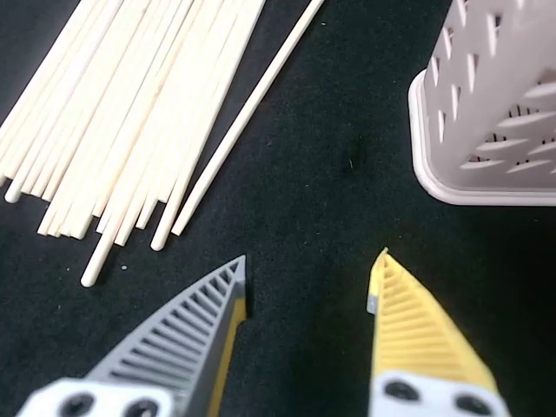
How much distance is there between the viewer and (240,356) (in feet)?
0.520

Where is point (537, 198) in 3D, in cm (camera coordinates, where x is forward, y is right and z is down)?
(16.5, 11.2, -0.2)

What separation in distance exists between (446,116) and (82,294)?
168 millimetres

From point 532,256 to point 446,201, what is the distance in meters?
0.039

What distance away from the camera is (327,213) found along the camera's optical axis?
0.176 metres

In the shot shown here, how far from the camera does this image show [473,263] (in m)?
0.163

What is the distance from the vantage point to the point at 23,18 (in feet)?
0.770

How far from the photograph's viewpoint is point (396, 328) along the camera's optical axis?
102 millimetres

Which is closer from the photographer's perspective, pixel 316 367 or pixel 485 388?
pixel 485 388

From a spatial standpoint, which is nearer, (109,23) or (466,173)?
(466,173)

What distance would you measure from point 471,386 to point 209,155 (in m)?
0.146

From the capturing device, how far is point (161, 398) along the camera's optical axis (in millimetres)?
73

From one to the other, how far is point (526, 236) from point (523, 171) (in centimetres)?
3.3

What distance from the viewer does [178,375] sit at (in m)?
0.084

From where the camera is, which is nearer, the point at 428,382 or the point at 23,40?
the point at 428,382

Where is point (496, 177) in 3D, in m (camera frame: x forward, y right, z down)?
(0.154, 0.089, -0.010)

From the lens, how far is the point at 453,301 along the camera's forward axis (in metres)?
0.158
